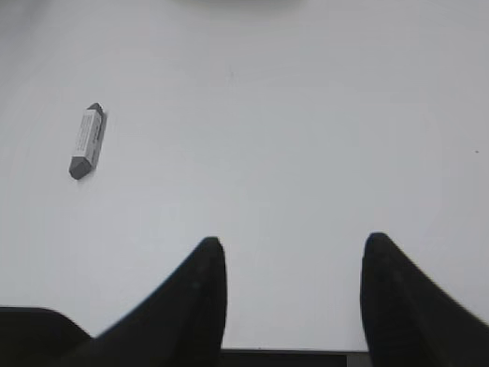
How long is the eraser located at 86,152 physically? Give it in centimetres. Measured end to end, the eraser located at 86,152 is approximately 6.4 centimetres.
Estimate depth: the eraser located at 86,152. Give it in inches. The z-distance from the camera to the eraser located at 86,152 is 14.0 inches.
